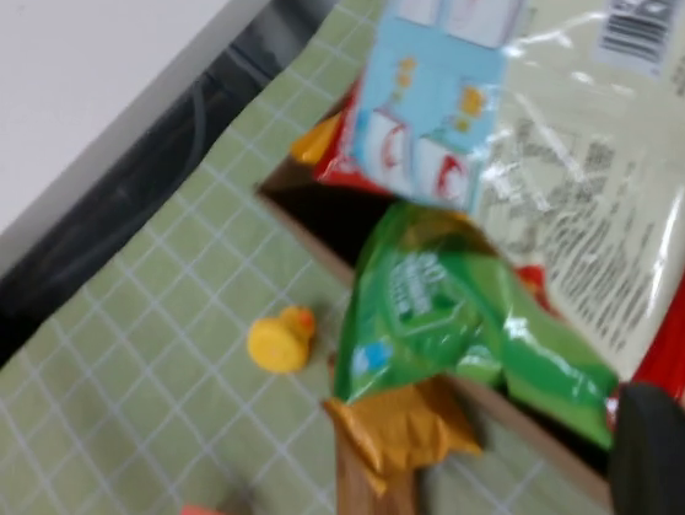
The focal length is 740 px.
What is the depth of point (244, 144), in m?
0.630
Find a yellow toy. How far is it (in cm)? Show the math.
Pixel: (279, 342)
Edge pixels: (271, 372), (288, 307)
Size in the image = √((288 − 271)² + (372 − 307)²) = 67 px
Physical size ≈ 4.6 cm
Distance from the camera = focal length × physical size ÷ size in the image = 740 × 4.6 ÷ 67 = 50.8 cm
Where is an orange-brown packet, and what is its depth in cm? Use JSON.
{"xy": [402, 429], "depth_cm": 43.6}
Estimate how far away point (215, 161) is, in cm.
63.4
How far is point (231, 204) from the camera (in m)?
0.606
